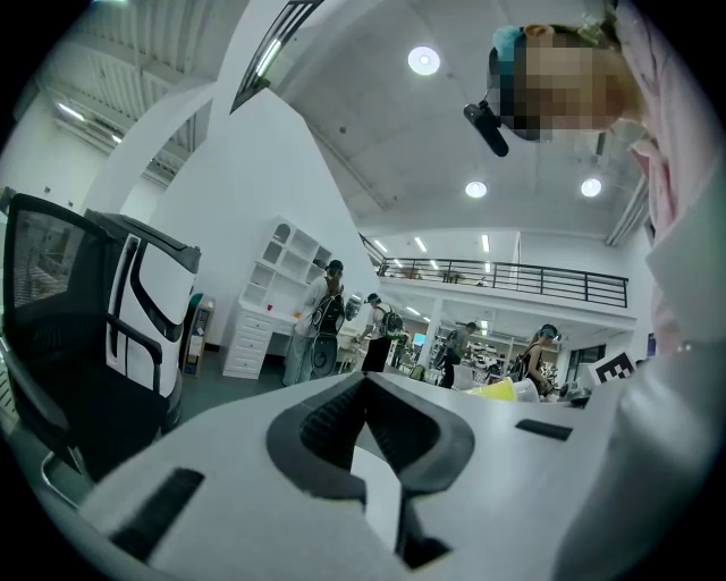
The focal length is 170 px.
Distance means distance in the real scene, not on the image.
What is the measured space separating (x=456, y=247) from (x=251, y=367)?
663.0 cm

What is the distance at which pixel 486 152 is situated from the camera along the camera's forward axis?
130.62 inches

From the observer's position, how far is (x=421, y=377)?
392.3 centimetres

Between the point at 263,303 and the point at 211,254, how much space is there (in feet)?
2.77

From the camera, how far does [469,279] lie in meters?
4.70

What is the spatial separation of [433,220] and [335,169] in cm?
397.4

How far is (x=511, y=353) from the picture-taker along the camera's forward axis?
3.54 metres

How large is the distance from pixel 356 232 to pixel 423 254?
170.91 inches

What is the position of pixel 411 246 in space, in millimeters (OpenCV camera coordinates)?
(2007, -1732, 6754)

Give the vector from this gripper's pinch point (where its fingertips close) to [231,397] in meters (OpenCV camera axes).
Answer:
(-1.124, 0.882, 0.994)

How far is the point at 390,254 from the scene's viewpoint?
7563 mm

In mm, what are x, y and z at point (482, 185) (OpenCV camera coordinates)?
(3043, -2619, 3400)

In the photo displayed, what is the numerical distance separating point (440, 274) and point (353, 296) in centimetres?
335.4

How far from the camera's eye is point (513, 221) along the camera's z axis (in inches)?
154.53

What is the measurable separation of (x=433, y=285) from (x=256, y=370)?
439.6 cm

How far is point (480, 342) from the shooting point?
4170mm

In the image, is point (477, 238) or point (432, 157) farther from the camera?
point (477, 238)

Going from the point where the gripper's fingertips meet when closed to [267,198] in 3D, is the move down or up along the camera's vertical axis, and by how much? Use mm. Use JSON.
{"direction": "up", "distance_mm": 1224}

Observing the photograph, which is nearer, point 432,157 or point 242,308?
point 242,308

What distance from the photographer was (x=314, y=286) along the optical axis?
6.035ft

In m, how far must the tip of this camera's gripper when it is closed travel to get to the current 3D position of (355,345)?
3.02

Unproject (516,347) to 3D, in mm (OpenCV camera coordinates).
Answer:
(4286, 1639, 3646)

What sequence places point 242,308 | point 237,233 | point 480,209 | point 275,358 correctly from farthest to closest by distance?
point 480,209, point 275,358, point 237,233, point 242,308

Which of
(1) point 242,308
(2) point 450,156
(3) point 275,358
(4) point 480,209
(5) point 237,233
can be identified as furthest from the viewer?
(4) point 480,209

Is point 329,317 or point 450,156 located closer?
point 329,317

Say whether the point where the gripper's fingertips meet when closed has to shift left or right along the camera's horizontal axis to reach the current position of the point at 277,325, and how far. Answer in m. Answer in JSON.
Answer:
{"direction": "left", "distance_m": 0.931}

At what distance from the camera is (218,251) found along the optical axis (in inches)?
62.09
